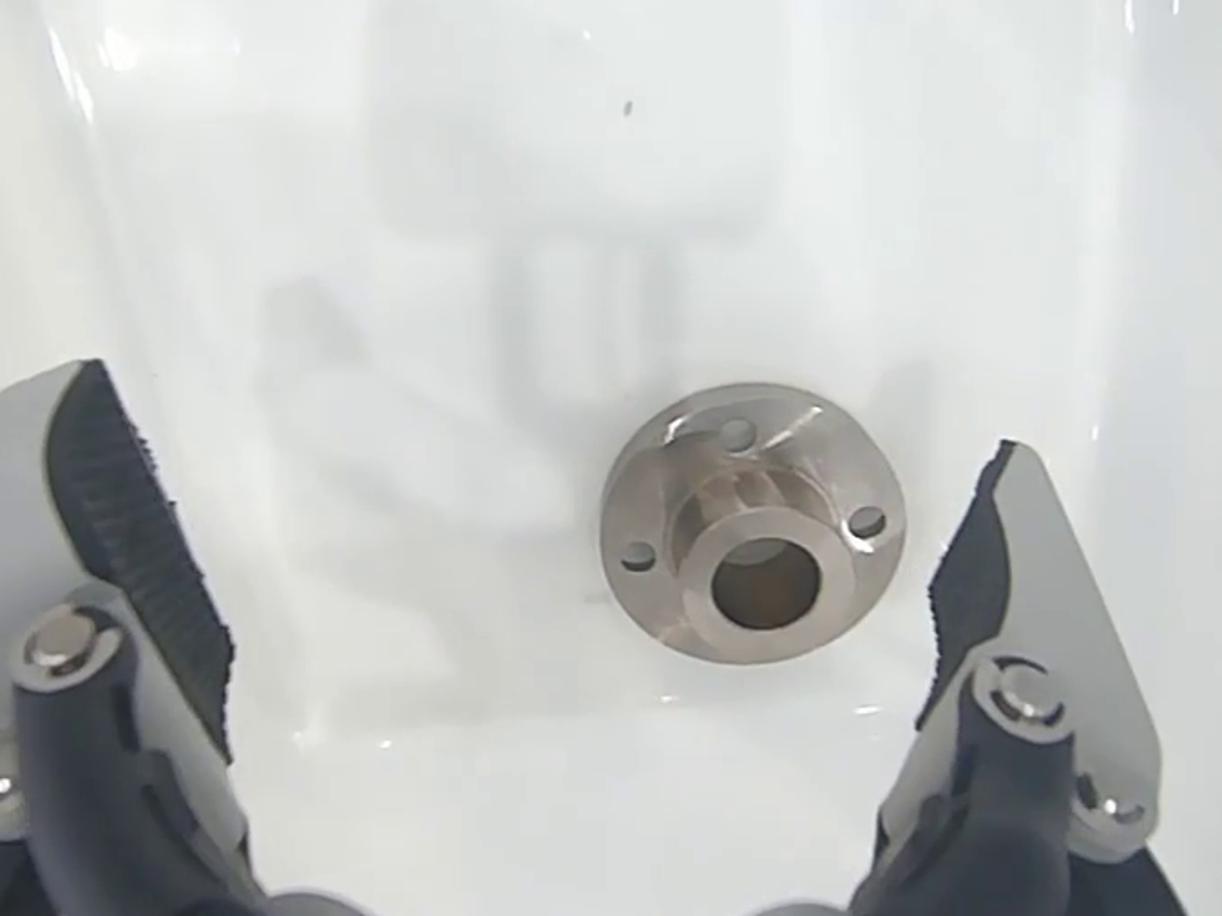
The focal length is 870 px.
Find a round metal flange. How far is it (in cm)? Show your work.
Location: (750, 509)
Opposite edges: (601, 523), (904, 523)
Span in the image = 904 − 601 = 303 px
Actual span ≈ 5.4 cm
Distance from the camera = focal length × actual span / span in the image = 870 × 5.4 / 303 = 15.5 cm
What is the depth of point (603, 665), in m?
0.183
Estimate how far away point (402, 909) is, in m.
0.213
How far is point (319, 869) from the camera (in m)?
0.210
